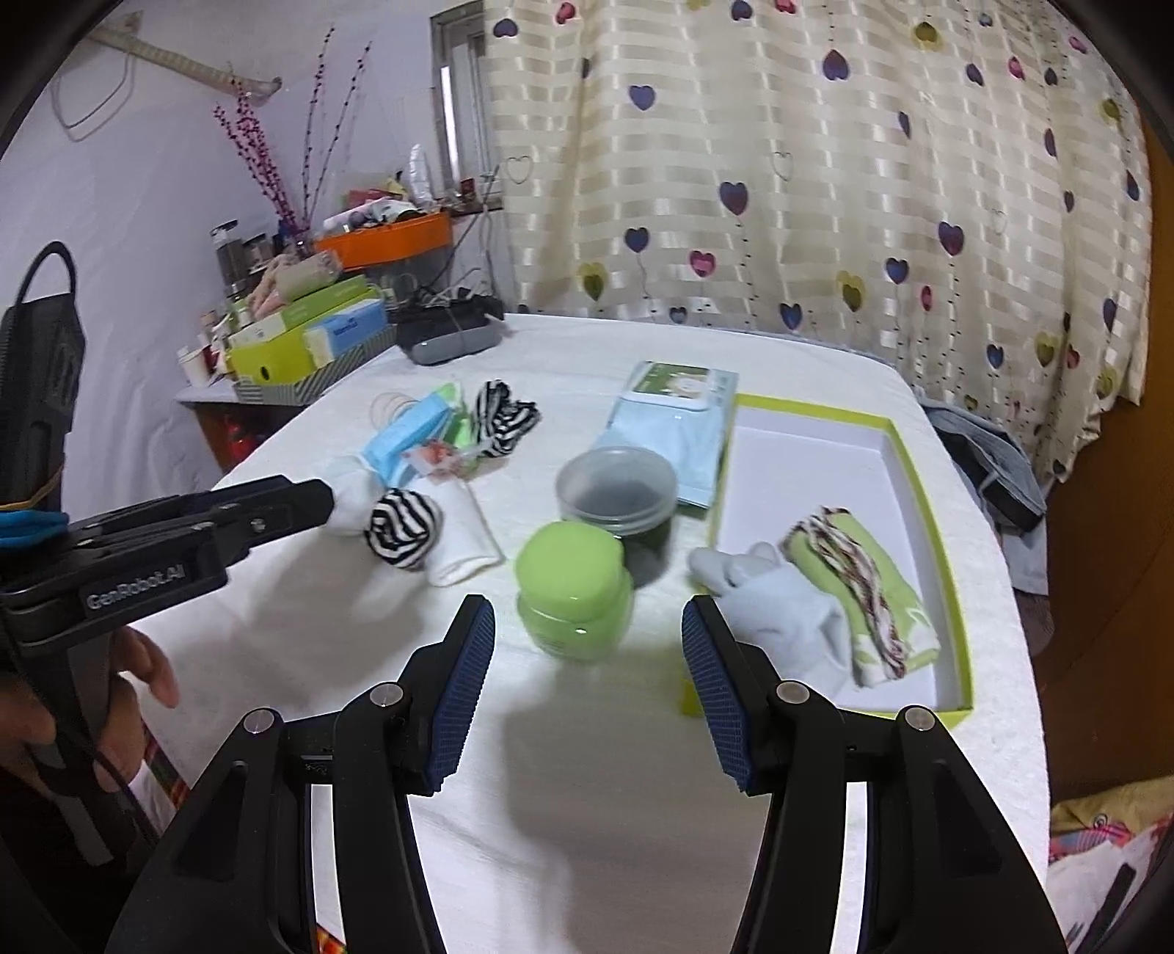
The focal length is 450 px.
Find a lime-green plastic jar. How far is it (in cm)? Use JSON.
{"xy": [572, 577], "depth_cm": 19.9}
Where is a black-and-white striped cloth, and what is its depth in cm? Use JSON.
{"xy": [401, 534], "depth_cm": 26.9}
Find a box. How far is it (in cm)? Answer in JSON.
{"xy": [356, 323], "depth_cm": 62.1}
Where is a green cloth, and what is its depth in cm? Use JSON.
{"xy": [915, 630], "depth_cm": 17.3}
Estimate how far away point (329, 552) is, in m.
0.303
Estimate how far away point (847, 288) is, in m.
0.643
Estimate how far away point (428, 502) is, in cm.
28.6
